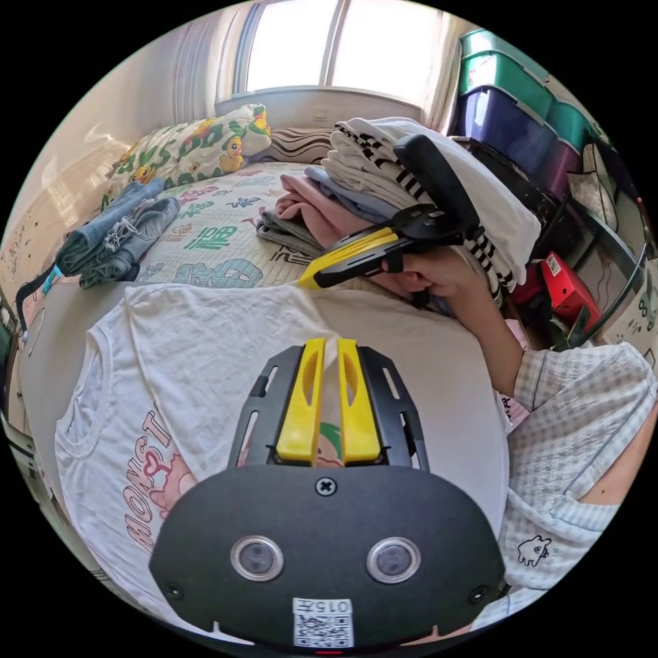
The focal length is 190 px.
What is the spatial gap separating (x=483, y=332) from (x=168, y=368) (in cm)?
46.7

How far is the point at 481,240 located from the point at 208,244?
1.752 ft

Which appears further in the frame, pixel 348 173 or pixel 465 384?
pixel 348 173

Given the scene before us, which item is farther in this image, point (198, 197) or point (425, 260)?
point (198, 197)

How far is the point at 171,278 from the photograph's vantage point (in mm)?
287

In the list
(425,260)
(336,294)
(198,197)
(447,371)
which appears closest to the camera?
(425,260)

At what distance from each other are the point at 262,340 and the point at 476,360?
0.316 meters

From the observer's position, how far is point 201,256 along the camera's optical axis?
0.327 meters

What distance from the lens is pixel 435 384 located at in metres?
0.224

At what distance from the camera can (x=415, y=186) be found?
0.235 m

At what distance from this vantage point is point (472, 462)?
0.553 ft

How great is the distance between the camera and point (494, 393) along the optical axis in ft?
0.763

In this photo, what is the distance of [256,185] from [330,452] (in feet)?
2.801

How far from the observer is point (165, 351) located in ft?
0.667

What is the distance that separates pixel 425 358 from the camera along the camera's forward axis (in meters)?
0.244

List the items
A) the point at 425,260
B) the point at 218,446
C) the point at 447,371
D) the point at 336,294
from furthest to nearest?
the point at 336,294
the point at 447,371
the point at 425,260
the point at 218,446

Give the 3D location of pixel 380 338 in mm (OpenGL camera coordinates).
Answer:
(68, -5, -252)

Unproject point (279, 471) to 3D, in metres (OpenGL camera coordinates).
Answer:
(-0.016, -0.042, -0.049)

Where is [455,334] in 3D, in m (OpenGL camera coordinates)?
(0.203, 0.000, -0.274)

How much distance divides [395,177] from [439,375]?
0.312 m

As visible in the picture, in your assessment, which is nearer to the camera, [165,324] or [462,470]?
[462,470]

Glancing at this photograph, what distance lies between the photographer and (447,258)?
0.197m

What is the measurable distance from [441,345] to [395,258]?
0.517 feet
